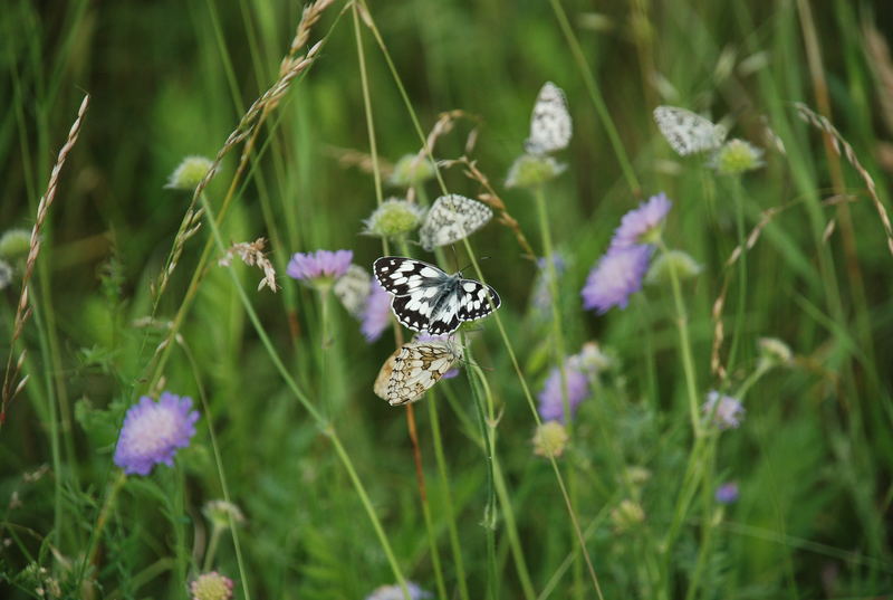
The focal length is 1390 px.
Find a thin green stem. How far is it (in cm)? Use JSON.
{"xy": [311, 409], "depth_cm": 53.3}
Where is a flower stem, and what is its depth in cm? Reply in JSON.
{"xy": [684, 345], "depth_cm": 57.0}
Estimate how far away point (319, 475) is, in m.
0.708
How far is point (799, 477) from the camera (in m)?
0.746
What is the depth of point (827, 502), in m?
0.739
